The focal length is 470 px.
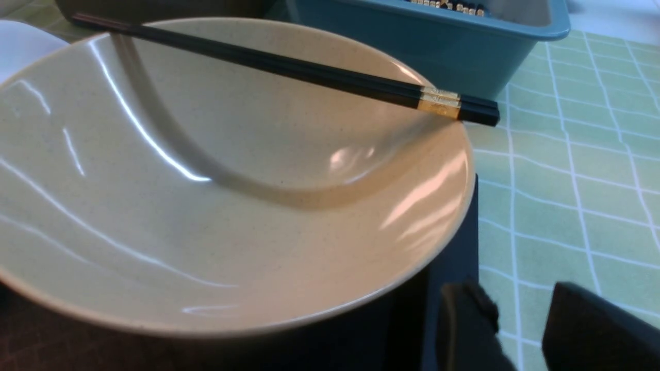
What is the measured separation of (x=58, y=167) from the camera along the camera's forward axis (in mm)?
232

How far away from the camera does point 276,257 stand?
247 millimetres

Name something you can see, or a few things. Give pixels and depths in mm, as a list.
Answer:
- bowl (216, 206): 271 mm
- green table (567, 180): 317 mm

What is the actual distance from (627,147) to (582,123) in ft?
0.121

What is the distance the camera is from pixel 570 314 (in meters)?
0.106

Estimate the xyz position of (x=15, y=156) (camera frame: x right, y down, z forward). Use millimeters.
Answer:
(-149, -18, 216)

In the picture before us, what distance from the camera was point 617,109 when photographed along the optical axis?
1.264 ft

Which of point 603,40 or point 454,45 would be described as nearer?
point 454,45

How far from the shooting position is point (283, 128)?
280 mm

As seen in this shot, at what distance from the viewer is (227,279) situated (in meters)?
0.235

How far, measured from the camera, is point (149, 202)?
10.15 inches

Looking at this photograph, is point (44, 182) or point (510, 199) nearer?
point (44, 182)

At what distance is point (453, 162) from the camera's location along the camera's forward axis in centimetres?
21.4

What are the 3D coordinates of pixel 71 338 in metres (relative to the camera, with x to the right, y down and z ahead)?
(-0.121, 0.066, 0.213)

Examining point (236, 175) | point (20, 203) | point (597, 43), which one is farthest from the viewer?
point (597, 43)

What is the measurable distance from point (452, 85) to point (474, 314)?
0.299 meters

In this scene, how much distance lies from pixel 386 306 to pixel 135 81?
0.610ft
